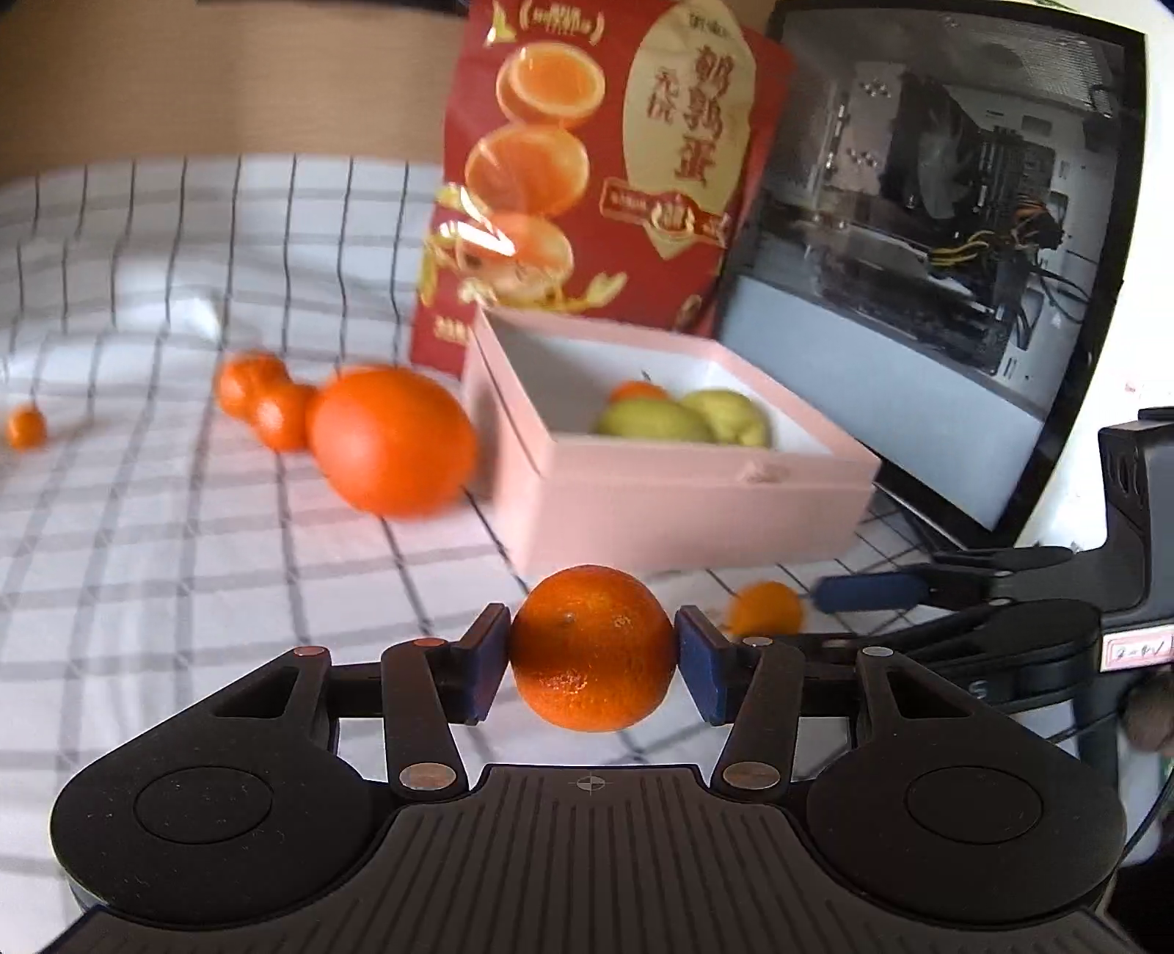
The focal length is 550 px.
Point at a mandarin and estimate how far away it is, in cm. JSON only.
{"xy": [593, 650], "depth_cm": 12.5}
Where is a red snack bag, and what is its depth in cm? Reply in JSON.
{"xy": [602, 183], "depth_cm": 36.0}
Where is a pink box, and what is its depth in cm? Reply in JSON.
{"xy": [661, 513], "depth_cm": 24.0}
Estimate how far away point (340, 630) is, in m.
0.184
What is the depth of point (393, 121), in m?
0.356
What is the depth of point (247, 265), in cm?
32.9
